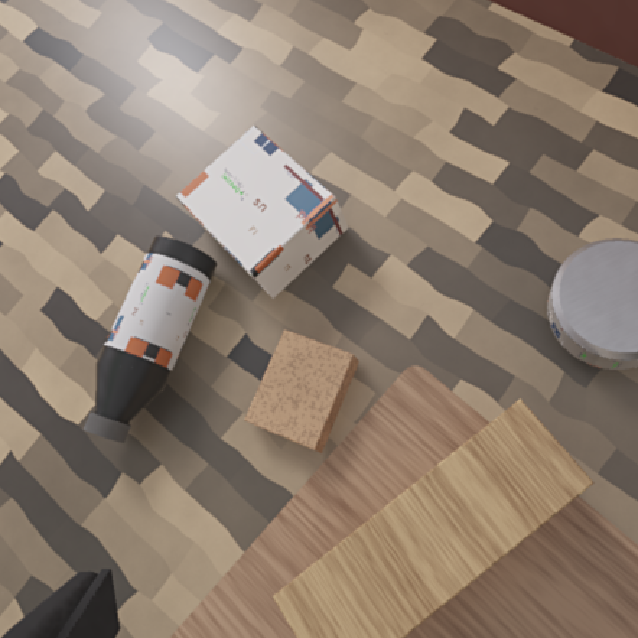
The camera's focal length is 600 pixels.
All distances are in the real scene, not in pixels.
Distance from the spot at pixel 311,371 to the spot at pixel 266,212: 12.1 centimetres
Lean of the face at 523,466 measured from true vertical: 90 deg
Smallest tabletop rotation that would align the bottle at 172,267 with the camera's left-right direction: 69 deg
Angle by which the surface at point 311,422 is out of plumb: 90 deg
